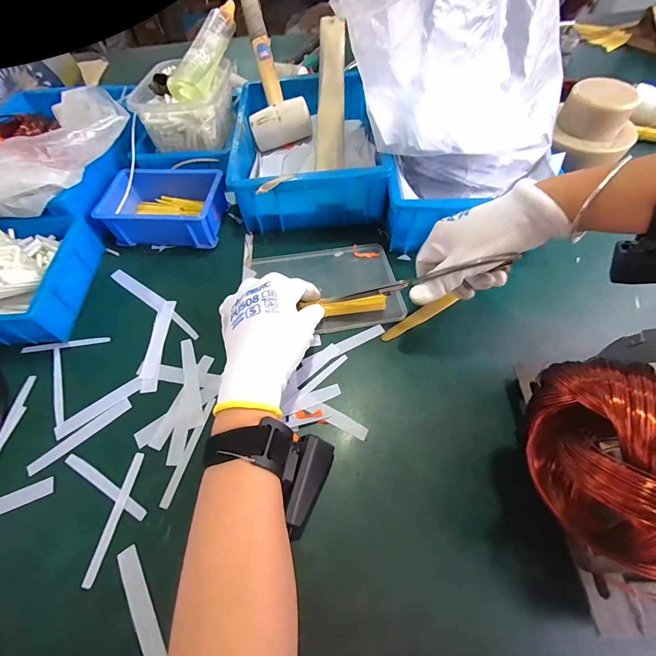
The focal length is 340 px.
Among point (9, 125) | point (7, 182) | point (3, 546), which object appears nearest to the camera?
point (3, 546)

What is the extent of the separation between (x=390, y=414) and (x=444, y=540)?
4.26 inches

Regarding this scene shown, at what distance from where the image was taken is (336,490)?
30.1 cm

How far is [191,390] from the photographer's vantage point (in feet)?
1.099

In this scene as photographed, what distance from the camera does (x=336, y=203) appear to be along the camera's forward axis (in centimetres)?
43.2

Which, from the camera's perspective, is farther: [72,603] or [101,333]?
[101,333]

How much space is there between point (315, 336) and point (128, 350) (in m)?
0.203

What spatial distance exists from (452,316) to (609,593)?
0.249 m

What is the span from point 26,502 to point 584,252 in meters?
0.649

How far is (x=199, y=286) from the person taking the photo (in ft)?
1.337

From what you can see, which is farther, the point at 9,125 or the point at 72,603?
the point at 9,125

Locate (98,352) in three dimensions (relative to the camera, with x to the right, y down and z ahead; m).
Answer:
(-0.249, 0.026, 0.361)

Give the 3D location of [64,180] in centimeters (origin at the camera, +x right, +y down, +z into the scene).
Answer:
(-29.2, -16.3, 36.3)

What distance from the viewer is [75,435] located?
1.044ft

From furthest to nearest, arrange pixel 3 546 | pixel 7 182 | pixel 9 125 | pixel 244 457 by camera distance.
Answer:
pixel 9 125, pixel 7 182, pixel 3 546, pixel 244 457

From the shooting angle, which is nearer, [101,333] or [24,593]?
[24,593]

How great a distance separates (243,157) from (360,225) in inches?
7.32

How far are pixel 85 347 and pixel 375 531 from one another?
346 millimetres

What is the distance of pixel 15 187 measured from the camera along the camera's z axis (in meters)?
0.342

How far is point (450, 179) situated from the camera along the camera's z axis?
41.5 centimetres

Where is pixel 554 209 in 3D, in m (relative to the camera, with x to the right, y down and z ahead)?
(0.166, -0.088, 0.253)

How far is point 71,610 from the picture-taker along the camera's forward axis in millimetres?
248

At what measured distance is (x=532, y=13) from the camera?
32.1cm
